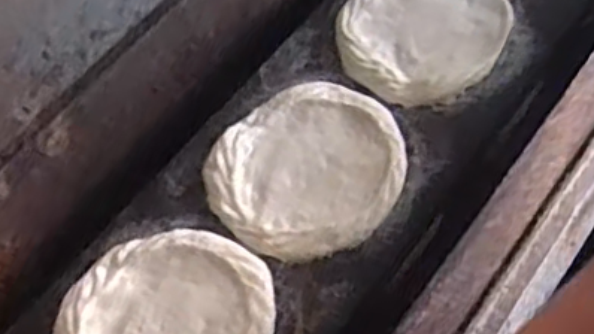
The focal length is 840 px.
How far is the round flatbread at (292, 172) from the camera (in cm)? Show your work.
Opposite edges: (202, 171), (407, 171)
True size ≈ 15.2 cm
Size in the image = 407 - 202 = 205 px
Depth = focal length · true size / size in the image = 840 · 15.2 / 205 = 62.3 cm
